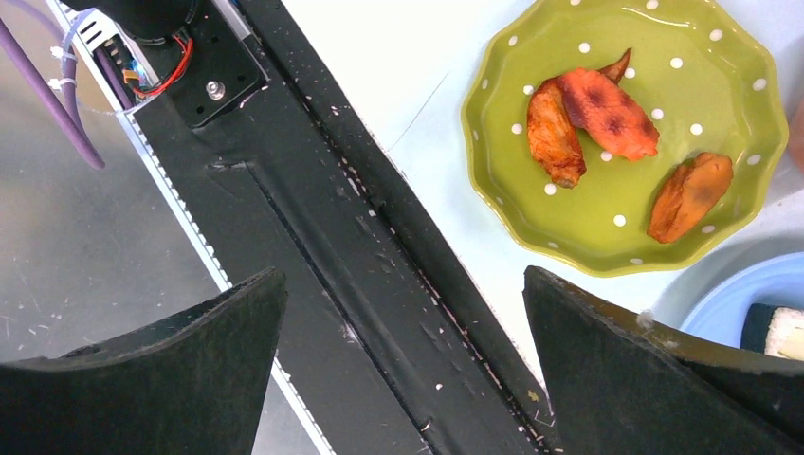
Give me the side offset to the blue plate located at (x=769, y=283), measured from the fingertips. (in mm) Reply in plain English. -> The horizontal offset in the image from the tool tip to the blue plate located at (x=769, y=283) is 228 millimetres to the right.
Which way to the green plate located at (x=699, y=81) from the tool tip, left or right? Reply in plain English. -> Relative to my fingers, the green plate located at (x=699, y=81) is on my right.
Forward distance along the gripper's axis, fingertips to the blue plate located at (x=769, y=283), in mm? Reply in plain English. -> The remaining forward travel before the fingers are even with the blue plate located at (x=769, y=283) is 53 millimetres.
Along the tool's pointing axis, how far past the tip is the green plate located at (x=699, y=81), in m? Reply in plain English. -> Along the gripper's pointing direction, the green plate located at (x=699, y=81) lies ahead of the fingertips by 0.164 metres.
